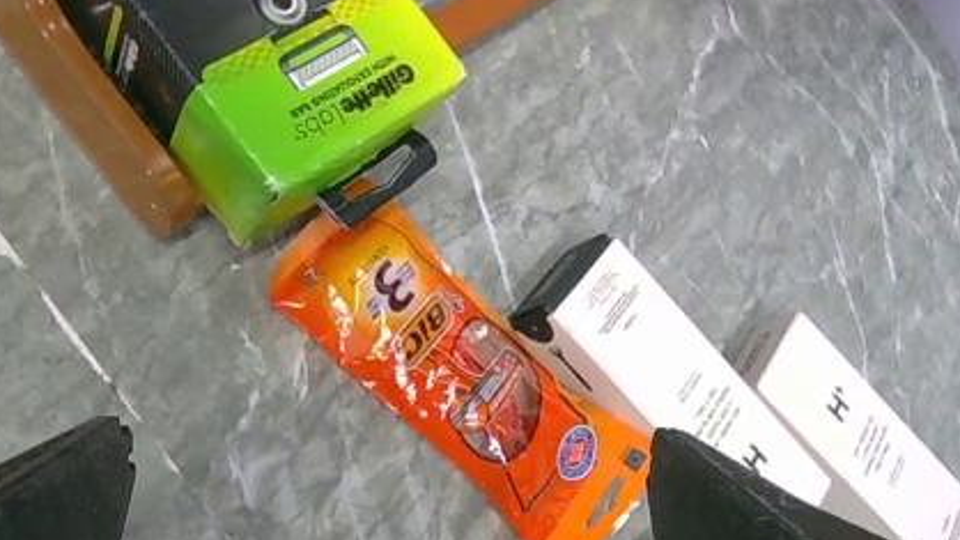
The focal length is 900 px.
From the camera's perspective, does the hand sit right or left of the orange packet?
right
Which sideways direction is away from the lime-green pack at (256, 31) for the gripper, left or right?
right
